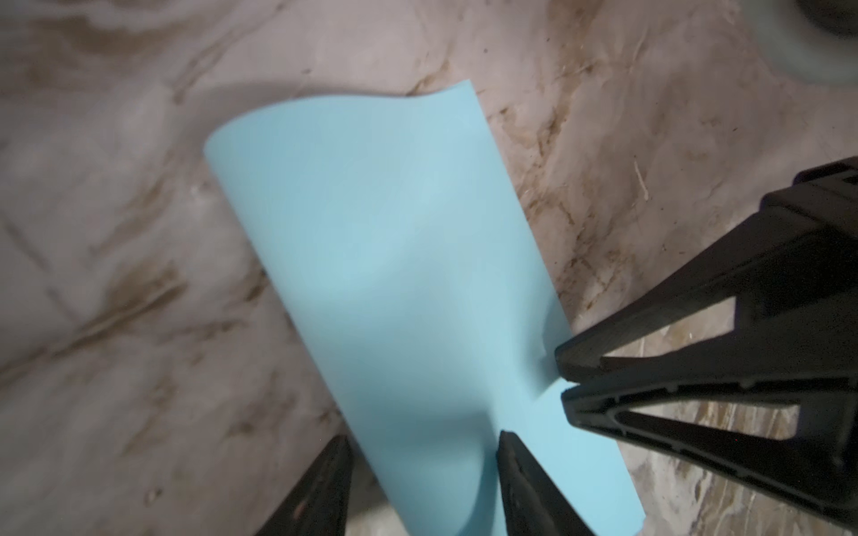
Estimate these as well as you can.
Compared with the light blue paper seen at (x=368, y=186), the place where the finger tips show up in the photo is lower.
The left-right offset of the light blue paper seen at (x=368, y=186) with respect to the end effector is 0.6 inches left.
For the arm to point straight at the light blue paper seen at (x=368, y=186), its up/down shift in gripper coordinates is 2.8 inches up.
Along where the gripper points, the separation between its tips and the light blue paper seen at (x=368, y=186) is 1.3 inches.
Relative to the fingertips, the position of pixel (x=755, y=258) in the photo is higher.
